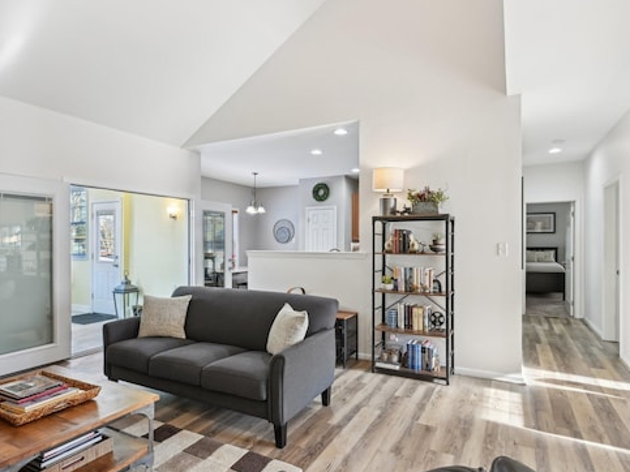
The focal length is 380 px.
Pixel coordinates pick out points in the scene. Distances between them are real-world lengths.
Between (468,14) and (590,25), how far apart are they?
1.35 metres

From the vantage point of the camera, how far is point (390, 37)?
381 cm

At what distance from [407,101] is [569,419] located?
10.1 feet

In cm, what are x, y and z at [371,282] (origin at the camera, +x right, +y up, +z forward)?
(60, -50, 406)

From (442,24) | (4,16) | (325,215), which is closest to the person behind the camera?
(4,16)

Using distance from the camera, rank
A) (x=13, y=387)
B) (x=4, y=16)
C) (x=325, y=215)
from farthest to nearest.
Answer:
(x=325, y=215)
(x=4, y=16)
(x=13, y=387)

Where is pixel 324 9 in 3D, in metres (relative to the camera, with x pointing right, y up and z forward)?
(0.10, 2.40, 4.05)

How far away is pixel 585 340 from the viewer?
475cm

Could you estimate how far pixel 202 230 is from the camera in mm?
5812

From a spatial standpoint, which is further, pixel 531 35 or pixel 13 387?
pixel 531 35

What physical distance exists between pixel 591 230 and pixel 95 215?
8004mm

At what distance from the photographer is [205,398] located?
2602mm

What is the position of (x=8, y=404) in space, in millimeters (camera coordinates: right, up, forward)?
(-1446, -798, 1841)

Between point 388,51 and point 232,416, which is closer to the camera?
point 232,416

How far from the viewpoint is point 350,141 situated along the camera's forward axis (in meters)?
5.22

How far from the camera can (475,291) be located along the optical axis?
3603 mm

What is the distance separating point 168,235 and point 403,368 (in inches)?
163

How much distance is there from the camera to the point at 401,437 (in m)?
2.47

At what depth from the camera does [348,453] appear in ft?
7.52

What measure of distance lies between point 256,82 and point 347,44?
124 centimetres

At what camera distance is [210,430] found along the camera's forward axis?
258 centimetres

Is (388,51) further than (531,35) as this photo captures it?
Yes

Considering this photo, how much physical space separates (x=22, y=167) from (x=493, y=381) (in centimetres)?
489
